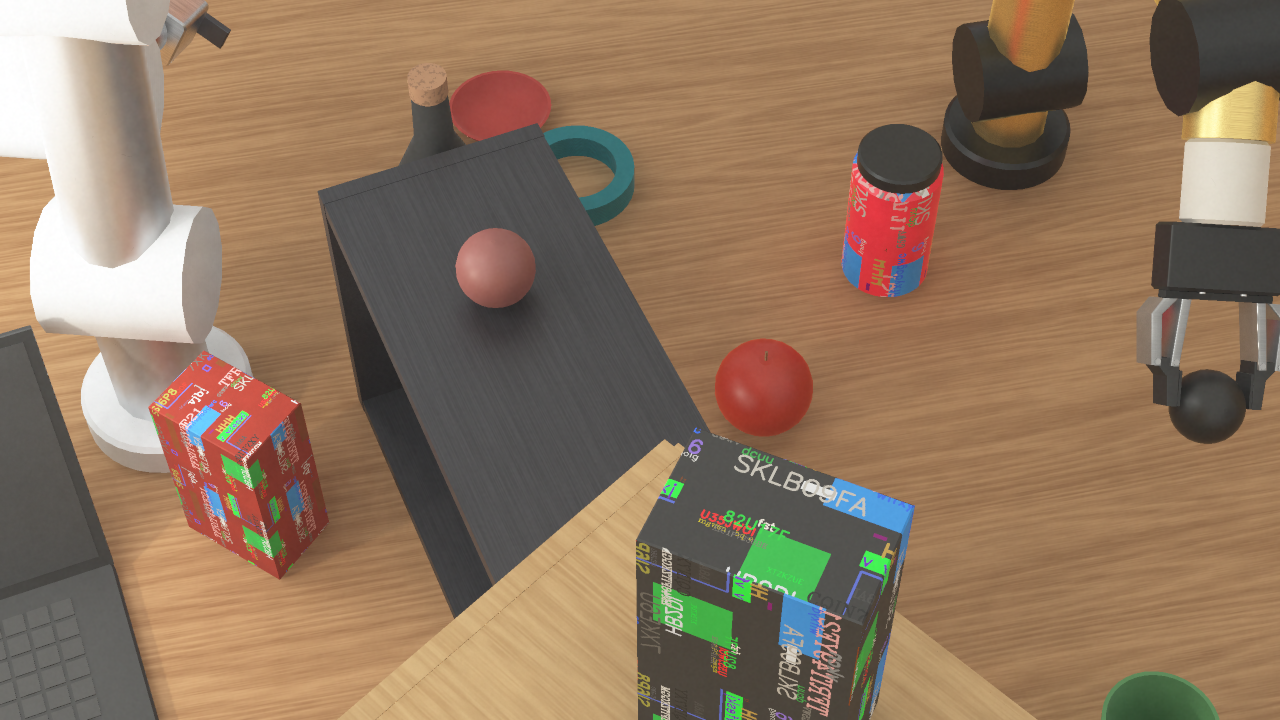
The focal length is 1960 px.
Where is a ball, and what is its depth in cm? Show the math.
Location: (495, 268)
Edges: (456, 268), (535, 268)
Span in the image = 535 - 456 = 79 px
Actual span ≈ 5.5 cm
Depth = focal length × actual span / span in the image = 1960 × 5.5 / 79 = 136.5 cm
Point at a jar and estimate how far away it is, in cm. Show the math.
Location: (892, 210)
Edges: (877, 295), (905, 124)
Span in the image = √((905 - 877)² + (295 - 124)²) = 173 px
Actual span ≈ 15.9 cm
Depth = focal length × actual span / span in the image = 1960 × 15.9 / 173 = 180.1 cm
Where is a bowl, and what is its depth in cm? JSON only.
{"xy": [498, 104], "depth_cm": 189.5}
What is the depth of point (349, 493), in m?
1.621
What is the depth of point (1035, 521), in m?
1.601
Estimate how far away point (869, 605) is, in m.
0.771
